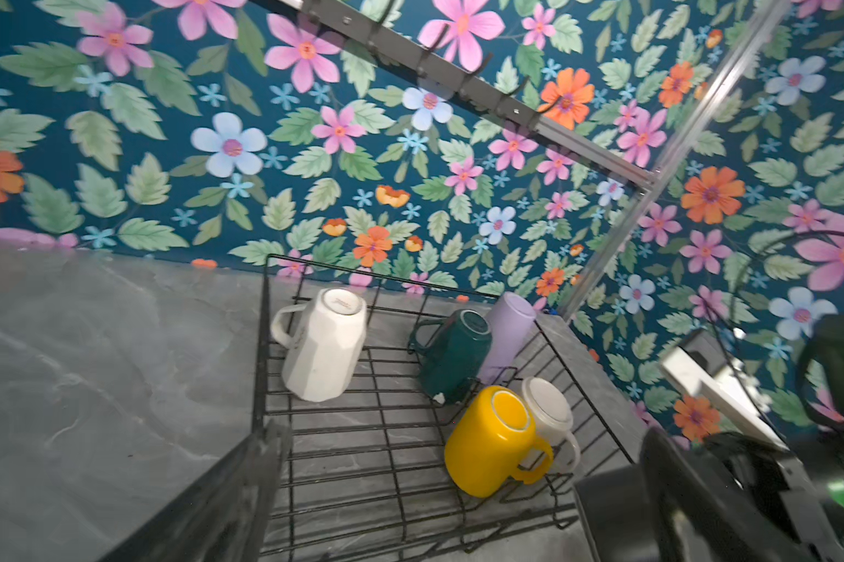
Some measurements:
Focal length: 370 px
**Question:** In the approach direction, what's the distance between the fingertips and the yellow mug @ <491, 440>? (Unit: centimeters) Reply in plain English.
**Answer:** Moving straight along its axis, the tool tip reaches the level of the yellow mug @ <491, 440> after 20.6 centimeters.

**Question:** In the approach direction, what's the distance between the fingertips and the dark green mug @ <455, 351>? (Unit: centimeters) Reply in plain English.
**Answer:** Moving straight along its axis, the tool tip reaches the level of the dark green mug @ <455, 351> after 32.0 centimeters.

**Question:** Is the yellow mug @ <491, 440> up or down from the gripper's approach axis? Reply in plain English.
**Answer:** In gripper coordinates, the vertical direction toward the yellow mug @ <491, 440> is down.

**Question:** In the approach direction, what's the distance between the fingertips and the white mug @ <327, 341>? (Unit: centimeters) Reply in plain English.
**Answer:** Moving straight along its axis, the tool tip reaches the level of the white mug @ <327, 341> after 25.8 centimeters.

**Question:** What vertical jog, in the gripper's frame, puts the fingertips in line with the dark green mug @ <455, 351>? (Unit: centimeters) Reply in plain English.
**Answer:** The up/down offset of the dark green mug @ <455, 351> from the tool axis, in the end effector's frame, is 26.0 centimeters down.

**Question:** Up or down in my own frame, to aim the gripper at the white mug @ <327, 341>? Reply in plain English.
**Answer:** In the gripper frame, the vertical direction toward the white mug @ <327, 341> is down.

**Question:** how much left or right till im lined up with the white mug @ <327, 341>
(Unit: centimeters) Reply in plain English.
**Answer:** For the fingers to line up with the white mug @ <327, 341>, the hand should shift 14.5 centimeters left.

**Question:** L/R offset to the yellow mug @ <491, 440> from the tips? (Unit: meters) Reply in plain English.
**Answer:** Compared with the fingertips, the yellow mug @ <491, 440> sits off to the side by 0.037 meters right.

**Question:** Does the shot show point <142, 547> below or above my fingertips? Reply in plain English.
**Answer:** Point <142, 547> appears below the fingertips in the shot.

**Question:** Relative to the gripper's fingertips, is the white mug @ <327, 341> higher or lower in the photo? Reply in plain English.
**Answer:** The white mug @ <327, 341> is higher in the photo.

